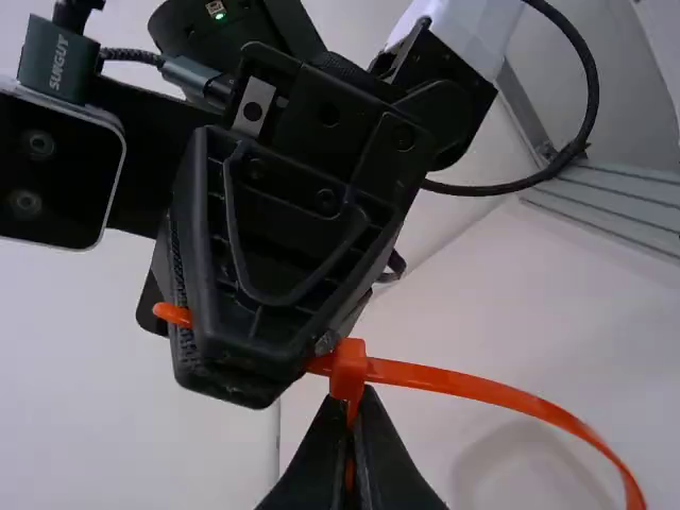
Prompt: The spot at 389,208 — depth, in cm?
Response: approximately 12.3 centimetres

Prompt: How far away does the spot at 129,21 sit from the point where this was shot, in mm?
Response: approximately 736 millimetres

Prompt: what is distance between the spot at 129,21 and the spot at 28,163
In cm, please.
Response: approximately 79.1 centimetres

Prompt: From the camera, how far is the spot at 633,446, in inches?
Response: approximately 15.8 inches

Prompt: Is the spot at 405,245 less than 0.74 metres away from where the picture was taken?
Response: no

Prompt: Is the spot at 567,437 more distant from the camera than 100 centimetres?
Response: no

